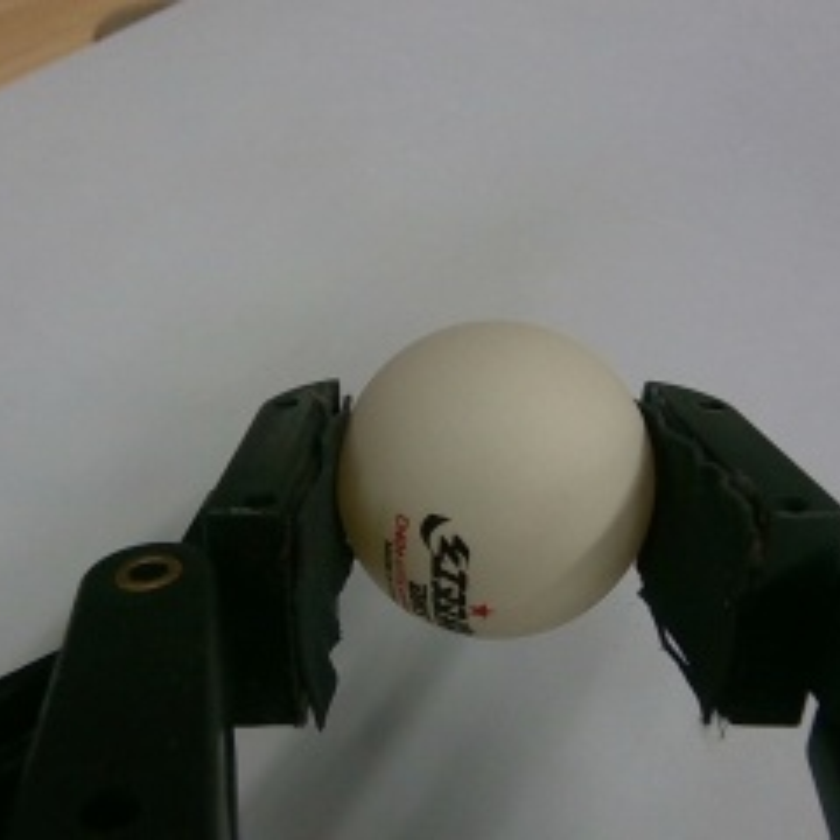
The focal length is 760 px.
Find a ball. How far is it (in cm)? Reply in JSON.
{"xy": [495, 460], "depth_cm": 6.6}
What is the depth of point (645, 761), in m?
0.138
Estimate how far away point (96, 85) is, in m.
0.221
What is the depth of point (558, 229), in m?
0.212
